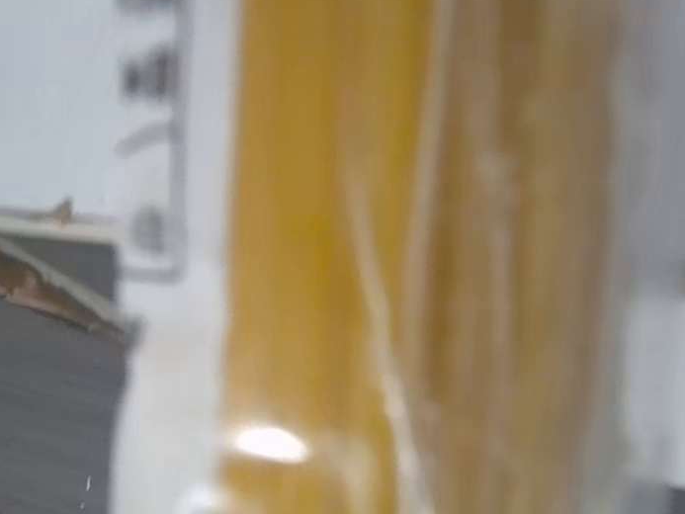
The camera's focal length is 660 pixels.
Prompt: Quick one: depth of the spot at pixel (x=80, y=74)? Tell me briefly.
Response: About 218 millimeters from the camera.

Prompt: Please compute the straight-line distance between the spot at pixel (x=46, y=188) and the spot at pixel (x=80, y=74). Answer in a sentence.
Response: They're about 36 millimeters apart.

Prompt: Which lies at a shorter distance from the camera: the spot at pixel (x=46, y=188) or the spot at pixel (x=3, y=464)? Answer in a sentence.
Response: It looks like the spot at pixel (x=46, y=188) is nearer.

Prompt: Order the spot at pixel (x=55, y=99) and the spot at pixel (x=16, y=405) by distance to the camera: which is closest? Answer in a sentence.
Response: The spot at pixel (x=55, y=99) is nearer.

